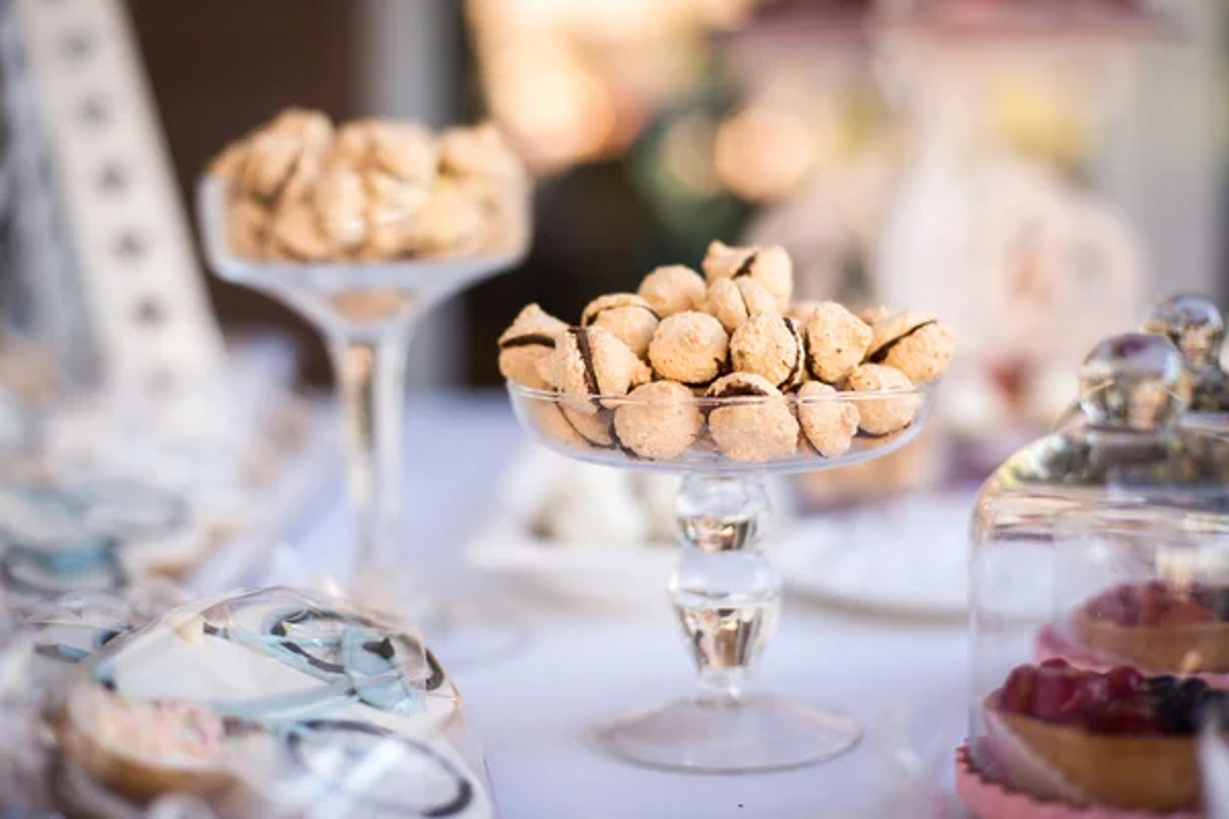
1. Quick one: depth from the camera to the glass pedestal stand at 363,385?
Around 104.1 cm
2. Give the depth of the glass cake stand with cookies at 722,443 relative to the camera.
Around 80.1 cm
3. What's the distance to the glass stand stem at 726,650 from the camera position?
Around 87.3 cm
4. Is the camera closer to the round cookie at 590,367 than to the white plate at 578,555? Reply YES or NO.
YES
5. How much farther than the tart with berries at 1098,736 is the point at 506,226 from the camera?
Around 27.5 cm
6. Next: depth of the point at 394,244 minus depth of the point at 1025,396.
Around -49.8 cm
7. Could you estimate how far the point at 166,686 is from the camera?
Around 72.5 cm
